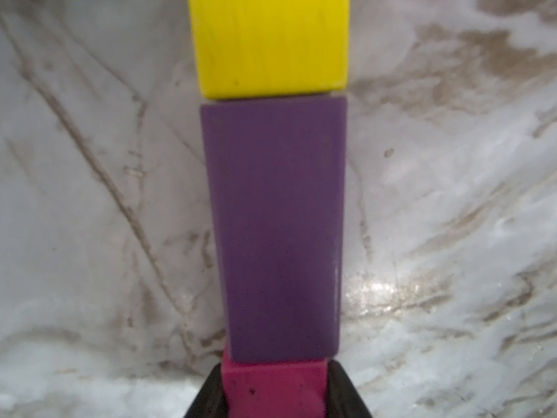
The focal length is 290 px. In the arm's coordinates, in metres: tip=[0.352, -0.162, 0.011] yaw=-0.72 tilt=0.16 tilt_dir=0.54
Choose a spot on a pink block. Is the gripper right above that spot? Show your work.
Pink block: pixel (273, 394)
Where the gripper would land: (278, 375)
Error right in the picture ≈ -0.002 m
Error up in the picture ≈ 0.009 m, after correcting for the viewing angle (in raw pixels, the point is below the landing spot)
Picture right, in the arm's axes = (cos(yaw), sin(yaw)) = (cos(-0.72), sin(-0.72)) = (0.752, -0.659)
Picture up, in the arm's axes = (-sin(yaw), cos(yaw)) = (0.659, 0.752)
Move = error right * picture right + error up * picture up = -0.002 * (0.752, -0.659) + 0.009 * (0.659, 0.752) = (0.004, 0.008) m
Target = tip + move = (0.352, -0.162) + (0.004, 0.008) = (0.356, -0.154) m
Length of the move = sqrt(0.004^2 + 0.008^2) = 0.009 m
Lined up (within 0.02 m)? 0.009 < 0.02, so yes
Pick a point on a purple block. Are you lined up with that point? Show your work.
Purple block: pixel (275, 231)
Where the gripper would land: (278, 375)
Error right in the picture ≈ -0.001 m
Error up in the picture ≈ 0.054 m
Picture right, in the arm's axes = (cos(yaw), sin(yaw)) = (cos(-0.72), sin(-0.72)) = (0.752, -0.659)
Picture up, in the arm's axes = (-sin(yaw), cos(yaw)) = (0.659, 0.752)
Move = error right * picture right + error up * picture up = -0.001 * (0.752, -0.659) + 0.054 * (0.659, 0.752) = (0.035, 0.041) m
Target = tip + move = (0.352, -0.162) + (0.035, 0.041) = (0.387, -0.121) m
Length of the move = sqrt(0.035^2 + 0.041^2) = 0.054 m
Lined up (within 0.02 m)? 0.054 >= 0.02, so no
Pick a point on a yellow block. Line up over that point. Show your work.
Yellow block: pixel (265, 18)
Where the gripper would land: (278, 375)
Error right in the picture ≈ -0.002 m
Error up in the picture ≈ 0.092 m
Picture right, in the arm's axes = (cos(yaw), sin(yaw)) = (cos(-0.72), sin(-0.72)) = (0.752, -0.659)
Picture up, in the arm's axes = (-sin(yaw), cos(yaw)) = (0.659, 0.752)
Move = error right * picture right + error up * picture up = -0.002 * (0.752, -0.659) + 0.092 * (0.659, 0.752) = (0.059, 0.071) m
Target = tip + move = (0.352, -0.162) + (0.059, 0.071) = (0.411, -0.091) m
Length of the move = sqrt(0.059^2 + 0.071^2) = 0.092 m
Lined up already (within 0.02 m)? 0.092 >= 0.02, so no
